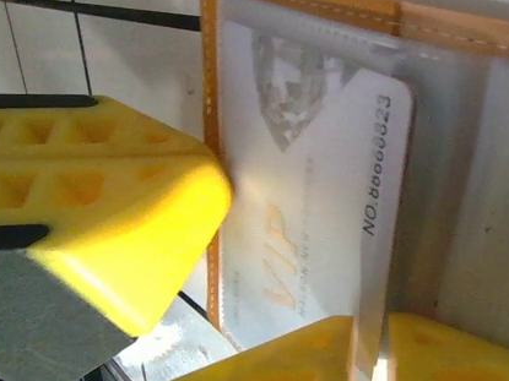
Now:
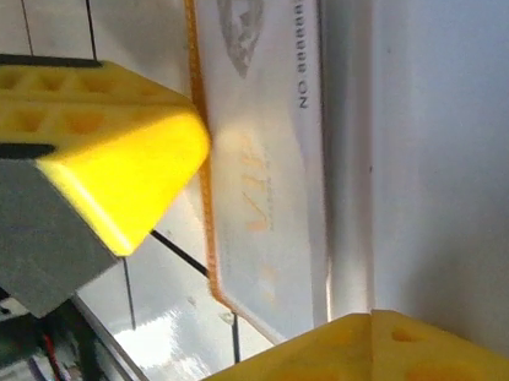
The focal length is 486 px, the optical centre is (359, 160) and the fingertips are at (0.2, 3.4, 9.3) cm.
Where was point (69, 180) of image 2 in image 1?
[71, 268]
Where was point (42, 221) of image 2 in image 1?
[41, 311]
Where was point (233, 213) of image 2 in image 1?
[248, 270]
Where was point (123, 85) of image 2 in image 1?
[125, 129]
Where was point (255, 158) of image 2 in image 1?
[288, 239]
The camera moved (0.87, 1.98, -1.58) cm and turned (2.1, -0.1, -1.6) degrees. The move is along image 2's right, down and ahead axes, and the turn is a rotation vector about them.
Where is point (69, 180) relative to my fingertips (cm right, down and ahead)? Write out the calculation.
In image 1: (71, 268)
Lens distortion: small
Corrected for the turn = (71, 268) rotated by (-2.1, 0.1, 1.6) degrees = (67, 279)
Parallax in y = 279 − 180 = 99 px
Pixels from centre = 279 − 160 = 119 px
Depth = (focal length × move down − pixels from centre × move ahead) ÷ parallax = (486 × 1.98 − 119 × (-1.58)) ÷ 99 = (962.28 − (-188.02)) ÷ 99 = 1150.3 ÷ 99 = 11.6 cm
Right of the camera = (x − centre x) × depth ÷ focal length = (69 − 359) × 11.6 ÷ 486 = -6.9 cm
Down from the camera = (y − centre y) × depth ÷ focal length = (180 − 160) × 11.6 ÷ 486 = 0.5 cm
Offset = (right, down, depth) − fingertips = (-6.9, 0.5, 11.6) − (0.2, 3.4, 9.3) = (-7.1, -2.9, 2.3) cm
Between the fingers? no
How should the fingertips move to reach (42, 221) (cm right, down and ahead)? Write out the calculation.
In image 1: (41, 311)
Lens distortion: small
Corrected for the turn = (41, 311) rotated by (-2.1, 0.1, 1.6) degrees = (34, 321)
Parallax in y = 321 − 221 = 100 px
Pixels from centre = 321 − 160 = 161 px
Depth = (focal length × move down − pixels from centre × move ahead) ÷ parallax = (486 × 1.98 − 161 × (-1.58)) ÷ 100 = (962.28 − (-254.38)) ÷ 100 = 1216.66 ÷ 100 = 12.2 cm
Right of the camera = (x − centre x) × depth ÷ focal length = (42 − 359) × 12.2 ÷ 486 = -8.0 cm
Down from the camera = (y − centre y) × depth ÷ focal length = (221 − 160) × 12.2 ÷ 486 = 1.5 cm
Offset = (right, down, depth) − fingertips = (-8.0, 1.5, 12.2) − (0.2, 3.4, 9.3) = (-8.2, -1.9, 2.9) cm
Between the fingers? no
